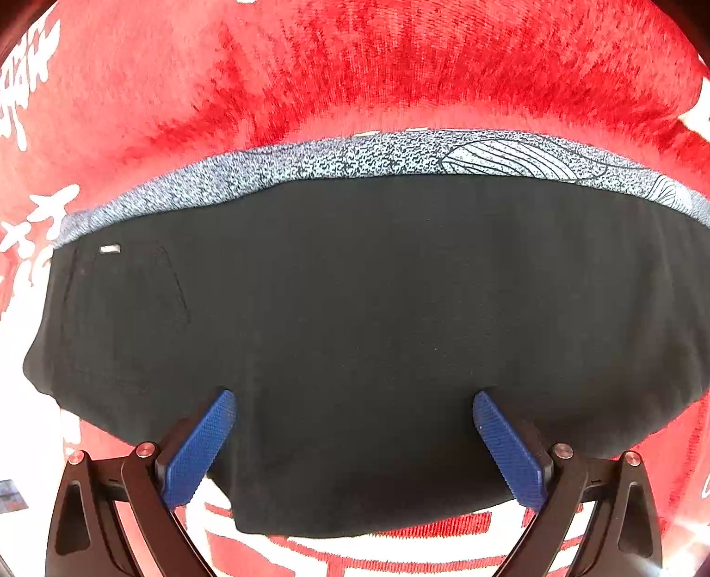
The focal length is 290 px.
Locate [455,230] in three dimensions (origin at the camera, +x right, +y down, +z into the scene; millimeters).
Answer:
(65, -38, 174)

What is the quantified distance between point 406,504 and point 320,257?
0.520 ft

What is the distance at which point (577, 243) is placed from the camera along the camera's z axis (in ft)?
0.516

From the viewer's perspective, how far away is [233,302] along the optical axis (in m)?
0.187

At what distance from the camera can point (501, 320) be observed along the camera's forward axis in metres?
0.148

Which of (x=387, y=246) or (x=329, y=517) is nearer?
(x=329, y=517)

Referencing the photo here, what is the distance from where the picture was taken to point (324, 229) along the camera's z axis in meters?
0.191

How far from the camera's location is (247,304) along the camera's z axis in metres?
0.184

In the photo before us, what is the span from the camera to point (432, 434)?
130 mm

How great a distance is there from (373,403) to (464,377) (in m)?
0.051

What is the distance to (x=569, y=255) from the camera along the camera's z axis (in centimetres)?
15.6

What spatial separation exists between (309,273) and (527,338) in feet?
0.464

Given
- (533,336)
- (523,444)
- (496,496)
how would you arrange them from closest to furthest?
1. (523,444)
2. (496,496)
3. (533,336)

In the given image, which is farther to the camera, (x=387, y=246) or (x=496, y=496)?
(x=387, y=246)

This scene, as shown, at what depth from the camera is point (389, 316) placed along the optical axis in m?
0.162

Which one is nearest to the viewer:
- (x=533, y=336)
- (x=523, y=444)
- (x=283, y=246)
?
(x=523, y=444)

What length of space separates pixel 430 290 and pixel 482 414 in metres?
0.077

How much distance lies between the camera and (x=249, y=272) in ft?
0.630

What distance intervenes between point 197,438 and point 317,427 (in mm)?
72

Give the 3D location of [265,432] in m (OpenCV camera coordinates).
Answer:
(-0.053, 0.084, 0.146)

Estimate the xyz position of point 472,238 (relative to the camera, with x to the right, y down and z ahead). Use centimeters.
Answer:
(7.5, -3.3, 17.1)

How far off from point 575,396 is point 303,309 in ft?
0.583
